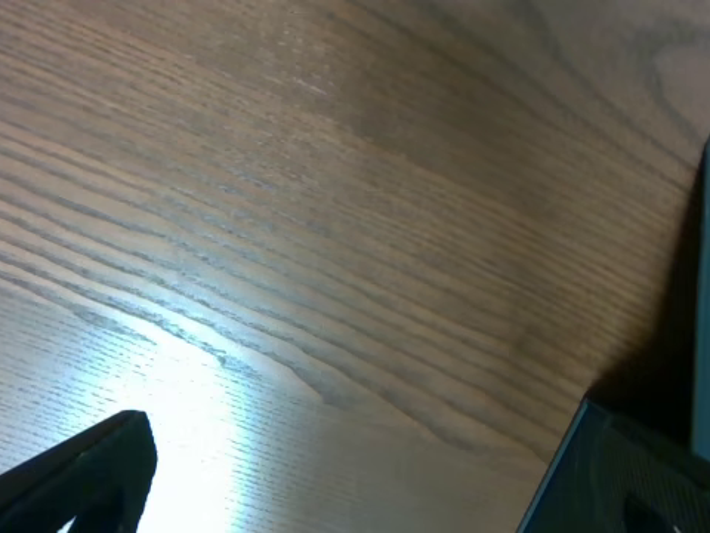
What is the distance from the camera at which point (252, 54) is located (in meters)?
0.243

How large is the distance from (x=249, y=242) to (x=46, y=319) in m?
0.111

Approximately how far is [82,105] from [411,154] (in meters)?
0.166

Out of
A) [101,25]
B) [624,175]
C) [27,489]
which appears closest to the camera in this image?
[27,489]

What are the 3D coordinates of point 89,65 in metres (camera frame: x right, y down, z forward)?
(-0.129, -0.097, 0.236)

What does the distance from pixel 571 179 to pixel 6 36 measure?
11.66 inches

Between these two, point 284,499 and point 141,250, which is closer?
point 141,250

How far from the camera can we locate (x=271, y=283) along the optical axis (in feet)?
0.854

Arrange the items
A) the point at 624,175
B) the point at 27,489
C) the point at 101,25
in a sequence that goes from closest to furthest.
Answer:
the point at 27,489
the point at 101,25
the point at 624,175

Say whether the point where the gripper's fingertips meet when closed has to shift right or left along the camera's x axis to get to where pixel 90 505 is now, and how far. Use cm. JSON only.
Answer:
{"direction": "left", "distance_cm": 4.6}

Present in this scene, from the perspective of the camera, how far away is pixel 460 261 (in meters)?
0.269

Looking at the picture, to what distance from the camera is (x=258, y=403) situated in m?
0.269

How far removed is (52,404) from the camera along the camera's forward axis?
0.847ft

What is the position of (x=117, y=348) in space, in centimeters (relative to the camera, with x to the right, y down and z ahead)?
(-12.5, 4.3, 25.7)

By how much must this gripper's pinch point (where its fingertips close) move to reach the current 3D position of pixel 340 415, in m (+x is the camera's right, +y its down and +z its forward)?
(-0.010, 0.051, 0.180)

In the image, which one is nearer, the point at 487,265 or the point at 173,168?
the point at 173,168

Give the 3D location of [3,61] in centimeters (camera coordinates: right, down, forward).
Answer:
(-16.7, -9.7, 23.2)

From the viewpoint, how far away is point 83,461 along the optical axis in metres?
0.076

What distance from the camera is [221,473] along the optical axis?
0.273m

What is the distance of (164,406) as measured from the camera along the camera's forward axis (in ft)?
0.867

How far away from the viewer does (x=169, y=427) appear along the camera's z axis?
0.266 m

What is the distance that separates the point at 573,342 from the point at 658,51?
0.173 metres

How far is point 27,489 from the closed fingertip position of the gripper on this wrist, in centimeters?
5.5

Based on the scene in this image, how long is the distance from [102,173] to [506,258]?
0.716ft

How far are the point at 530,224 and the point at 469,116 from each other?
0.228 feet

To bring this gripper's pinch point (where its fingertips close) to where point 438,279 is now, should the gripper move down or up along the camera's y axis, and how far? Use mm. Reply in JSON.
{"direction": "up", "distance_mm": 27}

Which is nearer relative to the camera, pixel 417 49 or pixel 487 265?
pixel 417 49
